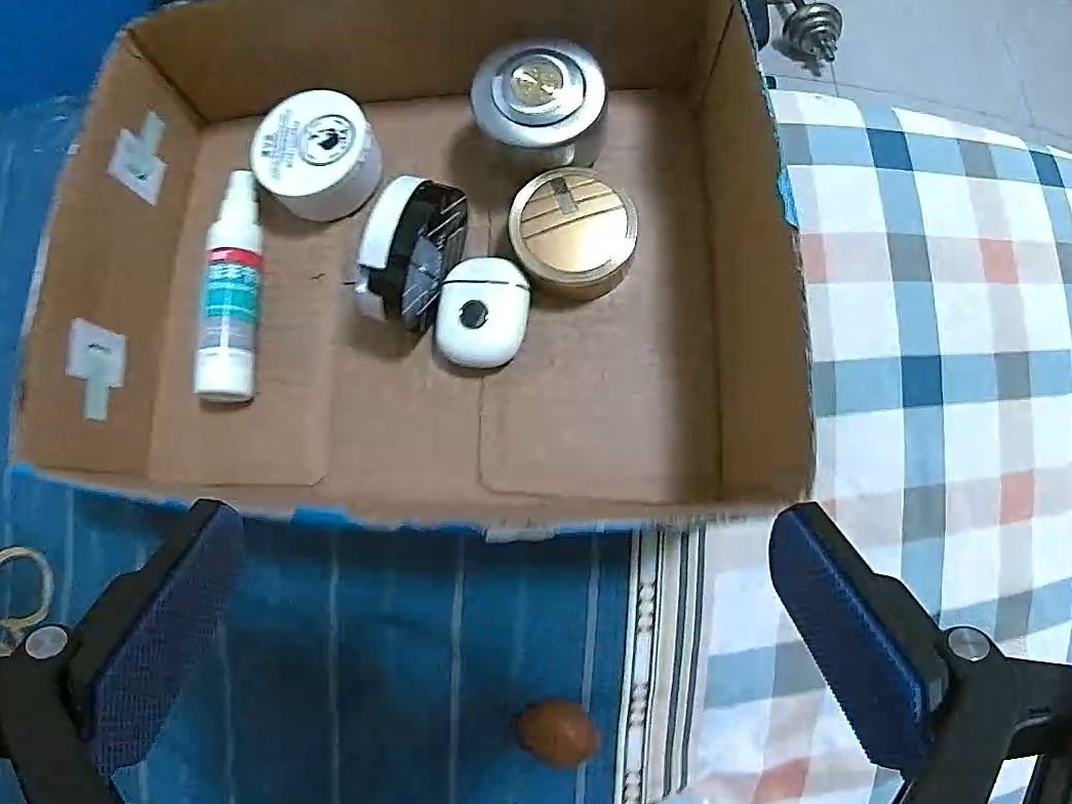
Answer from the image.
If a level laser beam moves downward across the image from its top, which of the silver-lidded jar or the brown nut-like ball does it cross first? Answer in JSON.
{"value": "the silver-lidded jar"}
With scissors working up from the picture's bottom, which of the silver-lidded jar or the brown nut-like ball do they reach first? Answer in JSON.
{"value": "the brown nut-like ball"}
